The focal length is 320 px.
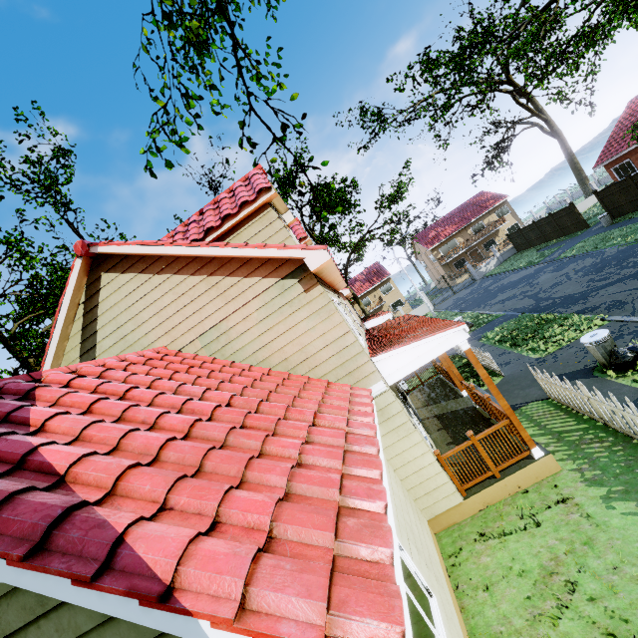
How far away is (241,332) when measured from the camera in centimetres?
710

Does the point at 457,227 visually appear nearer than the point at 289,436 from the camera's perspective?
No

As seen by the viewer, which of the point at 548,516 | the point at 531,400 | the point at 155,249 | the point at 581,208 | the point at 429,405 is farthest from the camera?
the point at 581,208

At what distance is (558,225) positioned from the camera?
29.2 meters

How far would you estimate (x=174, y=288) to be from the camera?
7266 mm

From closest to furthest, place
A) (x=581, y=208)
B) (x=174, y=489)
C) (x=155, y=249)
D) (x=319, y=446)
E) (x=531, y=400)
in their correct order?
(x=174, y=489) < (x=319, y=446) < (x=155, y=249) < (x=531, y=400) < (x=581, y=208)

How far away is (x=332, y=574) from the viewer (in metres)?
1.99

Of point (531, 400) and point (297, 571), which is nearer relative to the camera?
point (297, 571)

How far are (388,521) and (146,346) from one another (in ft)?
21.7

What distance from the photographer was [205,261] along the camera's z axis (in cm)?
714

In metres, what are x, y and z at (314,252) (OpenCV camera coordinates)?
(-0.09, -1.36, 6.56)

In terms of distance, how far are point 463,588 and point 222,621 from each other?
5.55 metres

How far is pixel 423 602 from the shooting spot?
3975mm

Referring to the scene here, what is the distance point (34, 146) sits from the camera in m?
20.9

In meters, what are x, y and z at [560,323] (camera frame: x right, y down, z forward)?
(9.74, 0.18, 12.86)

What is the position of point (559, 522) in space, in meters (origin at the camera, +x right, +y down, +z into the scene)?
(4.10, 3.47, 5.43)

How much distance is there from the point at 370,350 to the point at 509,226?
49.9 m

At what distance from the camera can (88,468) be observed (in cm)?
258

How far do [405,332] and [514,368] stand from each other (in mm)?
6081

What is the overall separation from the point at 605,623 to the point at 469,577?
1.93m

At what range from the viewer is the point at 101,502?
2361mm

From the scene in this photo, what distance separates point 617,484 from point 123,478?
24.6 feet
